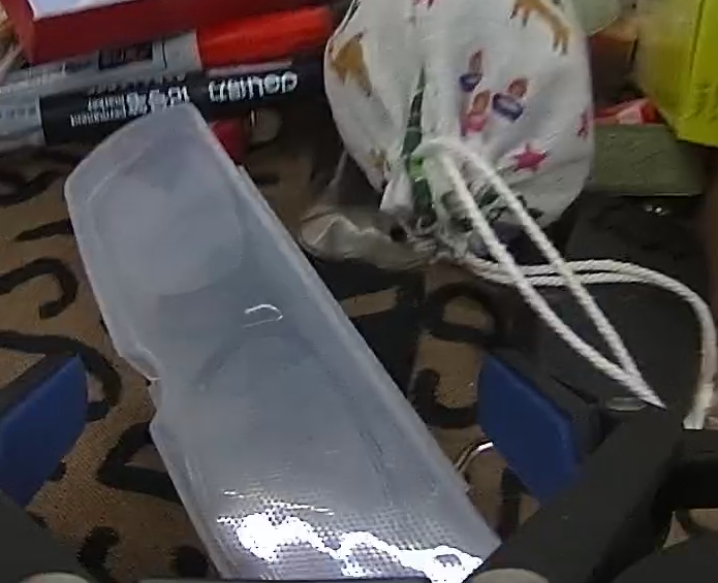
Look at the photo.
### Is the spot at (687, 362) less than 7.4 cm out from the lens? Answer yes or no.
no

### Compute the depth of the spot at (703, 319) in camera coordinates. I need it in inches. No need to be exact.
7 in

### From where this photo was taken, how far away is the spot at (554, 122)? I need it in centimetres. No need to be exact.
16 cm

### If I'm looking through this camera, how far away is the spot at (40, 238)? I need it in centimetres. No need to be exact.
19 cm

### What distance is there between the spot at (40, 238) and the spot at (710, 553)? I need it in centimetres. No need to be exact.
17 cm

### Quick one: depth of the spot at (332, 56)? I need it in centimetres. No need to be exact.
18 cm

